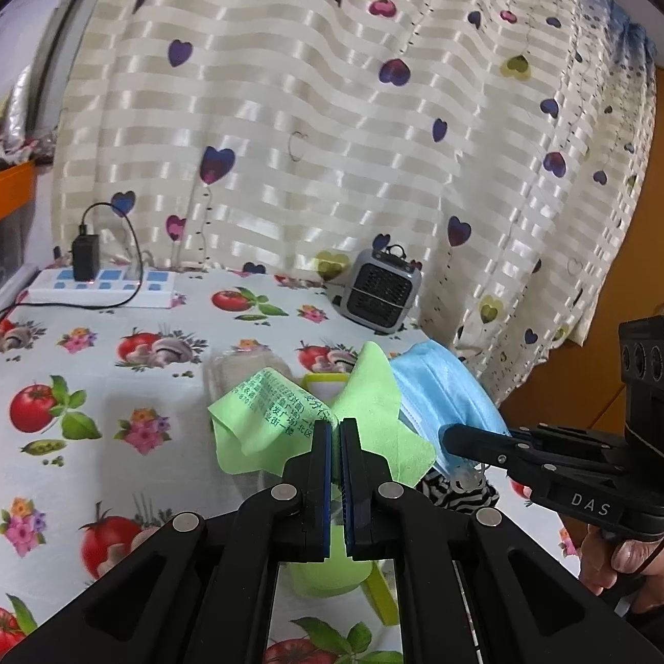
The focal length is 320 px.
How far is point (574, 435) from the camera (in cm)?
15.7
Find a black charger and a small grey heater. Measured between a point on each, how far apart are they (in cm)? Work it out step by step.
Black charger: at (86, 245), depth ~ 33.7 cm
Small grey heater: at (383, 284), depth ~ 51.9 cm
Difference in the image plane ~ 44.7 cm
Depth difference = 51.9 - 33.7 = 18.2 cm
Total distance = sqrt(difference in the image plane**2 + depth difference**2) = sqrt(44.7**2 + 18.2**2) = 48.3 cm
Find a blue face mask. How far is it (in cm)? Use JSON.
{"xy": [440, 393], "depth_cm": 17.1}
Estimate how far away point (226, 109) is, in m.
0.36
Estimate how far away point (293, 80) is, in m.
0.35
